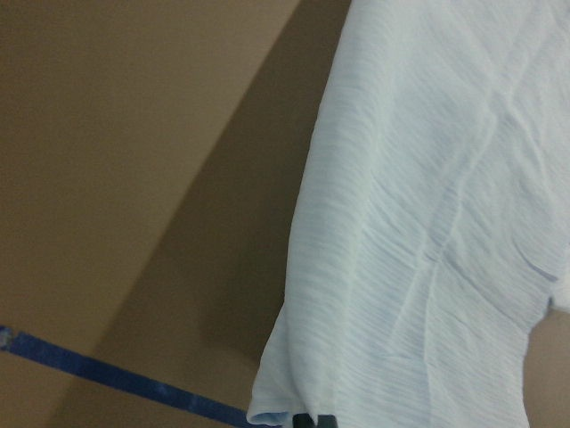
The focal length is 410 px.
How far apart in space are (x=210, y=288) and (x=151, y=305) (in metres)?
0.033

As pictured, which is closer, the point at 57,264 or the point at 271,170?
the point at 57,264

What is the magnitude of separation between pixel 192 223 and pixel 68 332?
0.080m

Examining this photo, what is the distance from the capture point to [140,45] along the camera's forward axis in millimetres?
209

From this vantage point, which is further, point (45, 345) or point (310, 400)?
point (45, 345)

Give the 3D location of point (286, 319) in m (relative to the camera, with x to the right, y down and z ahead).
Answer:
(0.000, 0.045, 0.180)

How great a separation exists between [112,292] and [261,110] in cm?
13.0

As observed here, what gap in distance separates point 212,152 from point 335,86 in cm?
7.6

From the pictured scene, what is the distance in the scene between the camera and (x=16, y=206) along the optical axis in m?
0.187

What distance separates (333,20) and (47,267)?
0.218 metres

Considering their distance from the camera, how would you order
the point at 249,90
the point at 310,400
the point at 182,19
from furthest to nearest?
the point at 249,90
the point at 182,19
the point at 310,400

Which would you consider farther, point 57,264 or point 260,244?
point 260,244

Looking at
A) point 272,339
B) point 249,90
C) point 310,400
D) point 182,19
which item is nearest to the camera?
point 310,400

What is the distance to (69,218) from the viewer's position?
199mm

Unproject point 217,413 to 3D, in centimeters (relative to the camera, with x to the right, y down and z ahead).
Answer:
(-3.9, 11.4, 24.0)

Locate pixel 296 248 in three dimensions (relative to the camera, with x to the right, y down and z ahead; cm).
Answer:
(0.5, 1.4, 18.2)

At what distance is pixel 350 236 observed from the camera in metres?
0.185

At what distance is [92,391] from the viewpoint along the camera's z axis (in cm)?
20.6

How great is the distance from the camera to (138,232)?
21.4 cm

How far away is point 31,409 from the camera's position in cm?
19.3

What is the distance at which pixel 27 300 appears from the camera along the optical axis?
0.629 feet

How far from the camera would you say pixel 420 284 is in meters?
0.286

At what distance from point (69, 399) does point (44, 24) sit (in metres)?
0.177
